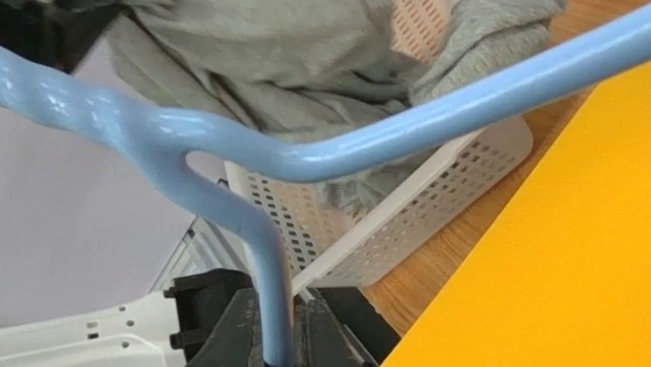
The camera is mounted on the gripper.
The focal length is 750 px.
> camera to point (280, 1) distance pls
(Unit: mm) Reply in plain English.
Point (280, 1) sits about 528 mm away.
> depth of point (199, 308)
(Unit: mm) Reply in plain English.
About 580 mm from the camera.
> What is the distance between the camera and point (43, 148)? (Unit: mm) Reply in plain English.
Point (43, 148) sits about 804 mm away.
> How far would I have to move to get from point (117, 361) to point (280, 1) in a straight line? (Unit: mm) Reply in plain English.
approx 291 mm
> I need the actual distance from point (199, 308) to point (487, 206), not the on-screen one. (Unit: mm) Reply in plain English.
My estimate is 239 mm.
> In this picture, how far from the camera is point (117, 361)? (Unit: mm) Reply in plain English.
About 555 mm from the camera.
